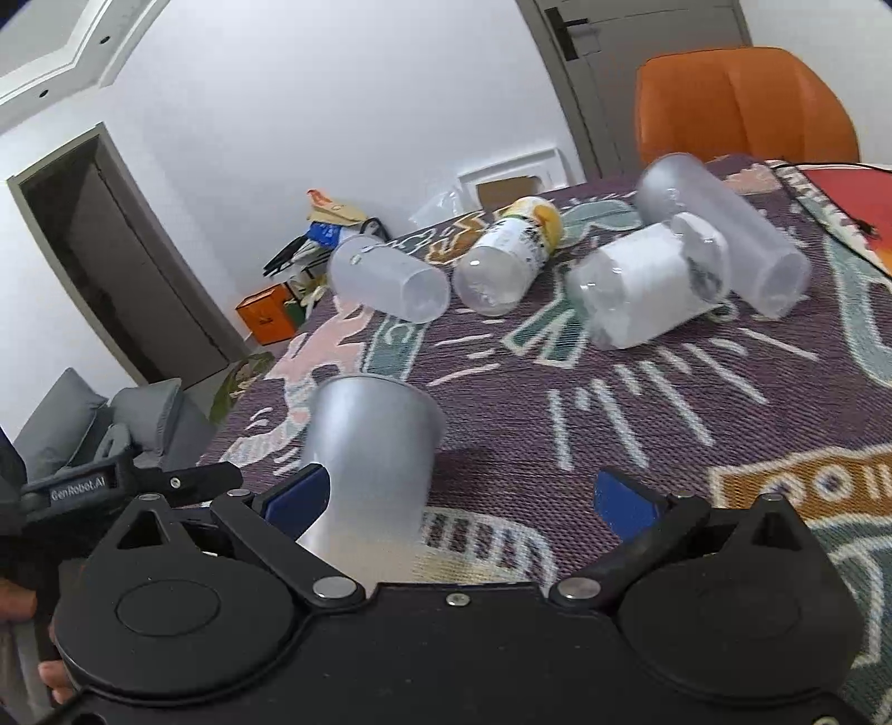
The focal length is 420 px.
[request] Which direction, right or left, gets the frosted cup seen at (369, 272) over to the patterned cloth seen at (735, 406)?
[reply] Right.
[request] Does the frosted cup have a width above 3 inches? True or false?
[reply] False.
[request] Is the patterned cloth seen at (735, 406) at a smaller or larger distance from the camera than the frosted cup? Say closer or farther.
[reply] Closer.
